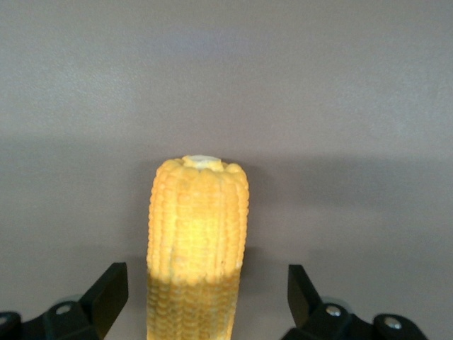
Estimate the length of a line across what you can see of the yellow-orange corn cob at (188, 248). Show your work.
Physical span ≈ 4.8 cm
Edge pixels: (147, 246), (244, 251)
Span in pixels = sqrt((244 - 147)^2 + (251 - 246)^2) = 97 px
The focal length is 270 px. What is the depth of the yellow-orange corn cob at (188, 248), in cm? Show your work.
Depth = focal length * physical span / span in pixels = 270 * 4.8 / 97 = 13.4 cm
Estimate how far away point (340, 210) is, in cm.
16.6
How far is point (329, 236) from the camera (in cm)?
16.8
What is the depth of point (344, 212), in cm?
16.6
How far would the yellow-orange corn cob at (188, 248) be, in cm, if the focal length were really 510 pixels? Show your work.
Depth = focal length * physical span / span in pixels = 510 * 4.8 / 97 = 25.2 cm
